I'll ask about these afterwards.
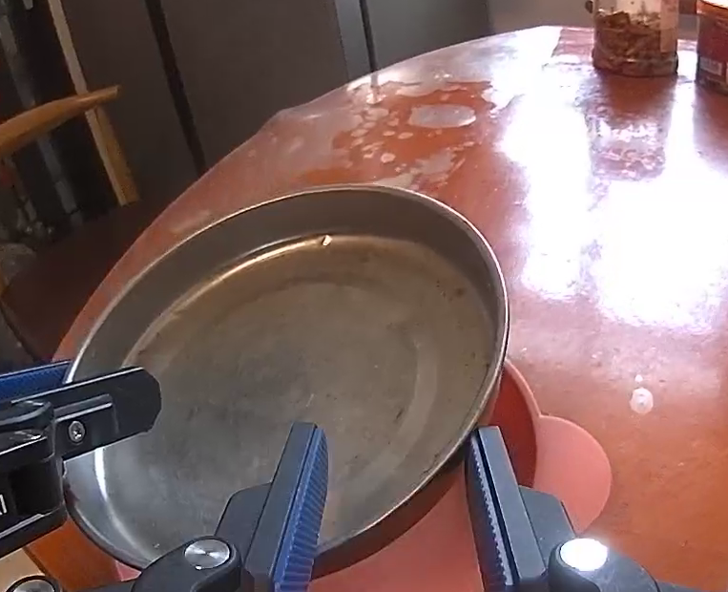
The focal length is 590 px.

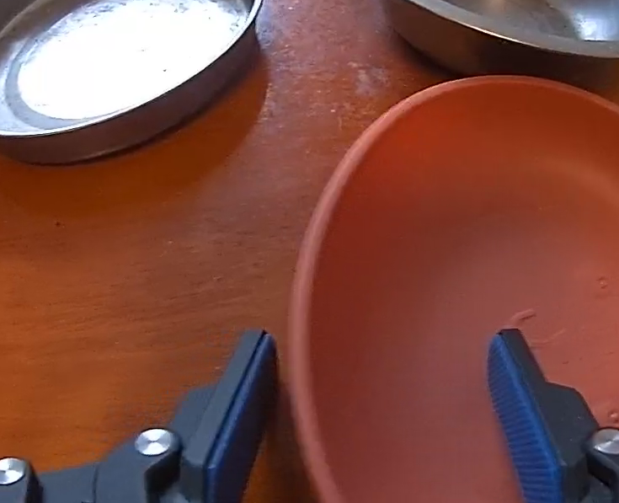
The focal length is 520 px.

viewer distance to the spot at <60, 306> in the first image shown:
98.1 centimeters
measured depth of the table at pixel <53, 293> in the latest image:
14.4 centimeters
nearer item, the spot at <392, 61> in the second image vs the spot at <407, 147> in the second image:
The spot at <407, 147> in the second image
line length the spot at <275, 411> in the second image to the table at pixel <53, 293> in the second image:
7.6 centimeters
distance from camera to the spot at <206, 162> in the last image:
16.8 centimeters
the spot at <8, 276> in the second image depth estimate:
14.6 centimeters
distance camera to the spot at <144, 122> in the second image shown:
15.7 centimeters
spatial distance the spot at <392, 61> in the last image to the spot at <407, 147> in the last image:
7.4 centimeters
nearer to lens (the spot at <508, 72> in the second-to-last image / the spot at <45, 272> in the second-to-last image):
The spot at <508, 72> in the second-to-last image
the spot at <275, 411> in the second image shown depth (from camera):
12.8 centimeters
